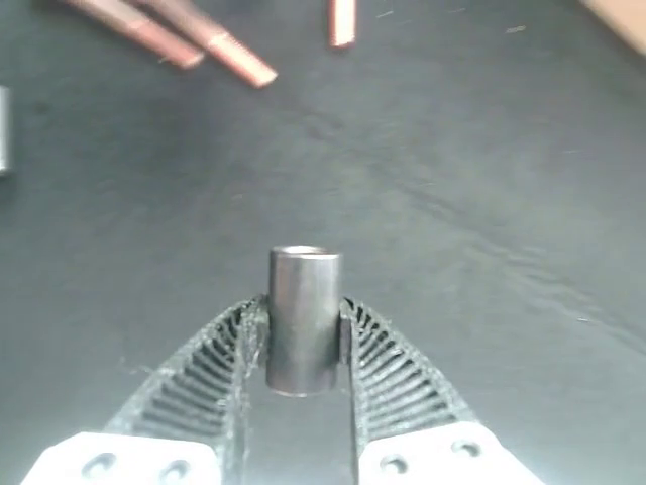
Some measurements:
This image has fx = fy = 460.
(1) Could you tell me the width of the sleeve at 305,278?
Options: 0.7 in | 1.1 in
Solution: 0.7 in
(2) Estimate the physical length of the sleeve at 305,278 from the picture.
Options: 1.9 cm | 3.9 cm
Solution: 3.9 cm
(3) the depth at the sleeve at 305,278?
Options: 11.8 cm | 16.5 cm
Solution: 11.8 cm
